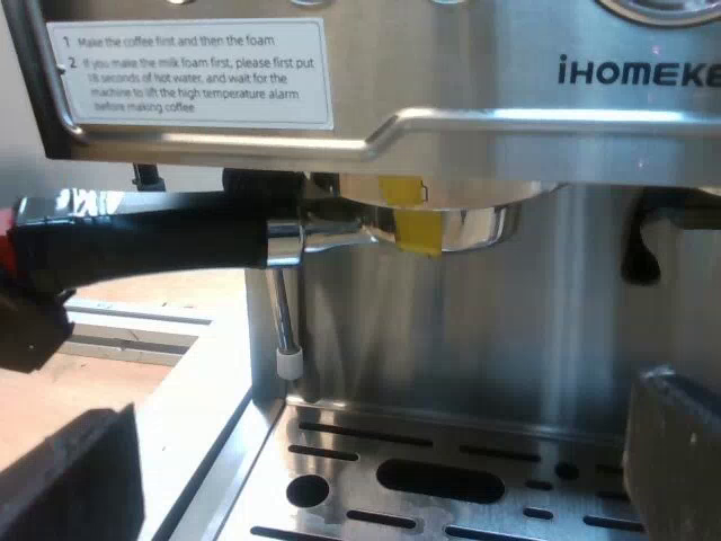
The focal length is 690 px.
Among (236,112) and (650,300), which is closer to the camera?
(236,112)

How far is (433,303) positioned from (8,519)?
250 millimetres

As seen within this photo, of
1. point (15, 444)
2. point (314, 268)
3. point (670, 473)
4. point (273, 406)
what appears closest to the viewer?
point (670, 473)

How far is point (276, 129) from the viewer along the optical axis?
16.7 cm

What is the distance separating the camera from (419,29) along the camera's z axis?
0.487 ft

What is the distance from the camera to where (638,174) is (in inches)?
6.02

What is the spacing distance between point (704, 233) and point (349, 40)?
0.601 feet

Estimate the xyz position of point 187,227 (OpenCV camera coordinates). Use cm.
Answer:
(-6.1, -1.9, 23.2)

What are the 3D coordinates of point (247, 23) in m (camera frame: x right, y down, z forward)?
(-0.028, -0.058, 0.156)

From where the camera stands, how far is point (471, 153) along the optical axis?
15.9cm

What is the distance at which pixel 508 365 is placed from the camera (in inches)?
12.57

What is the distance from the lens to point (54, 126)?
0.18 m

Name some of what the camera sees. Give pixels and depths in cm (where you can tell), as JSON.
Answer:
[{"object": "espresso machine", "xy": [473, 349], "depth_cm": 32.0}, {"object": "yellow-taped metal holder", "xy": [451, 225]}]

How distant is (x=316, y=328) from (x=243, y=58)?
0.19m

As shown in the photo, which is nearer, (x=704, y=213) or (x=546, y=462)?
(x=704, y=213)

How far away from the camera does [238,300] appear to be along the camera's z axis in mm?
456

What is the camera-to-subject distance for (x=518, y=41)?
0.476 feet

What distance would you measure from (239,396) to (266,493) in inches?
3.09
